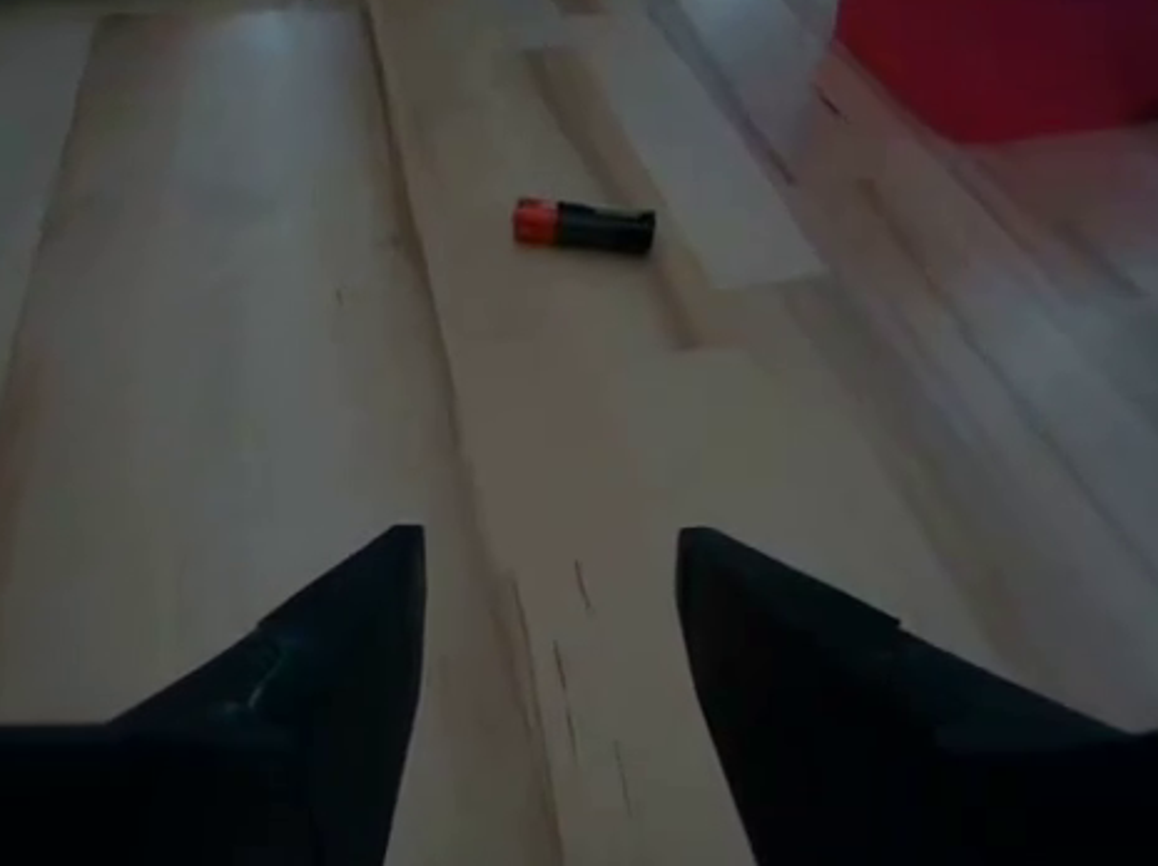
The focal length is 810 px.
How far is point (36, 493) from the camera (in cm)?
22.4
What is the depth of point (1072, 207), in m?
0.295
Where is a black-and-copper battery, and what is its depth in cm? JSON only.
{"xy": [554, 222], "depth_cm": 27.9}
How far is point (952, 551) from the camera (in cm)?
20.6
